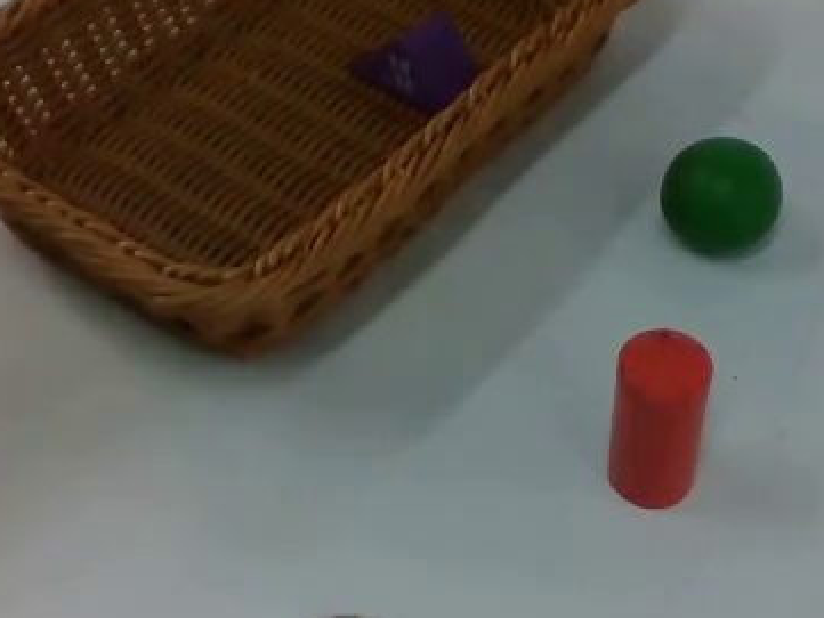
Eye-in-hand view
Input: the green ball at (722,183), width
Output: About 4 cm.
Input: Now find how far the green ball at (722,183) is from the purple block at (427,64).
Output: About 14 cm.
Input: Let's figure out how wide the red cylinder at (667,370) is.
Output: About 3 cm.
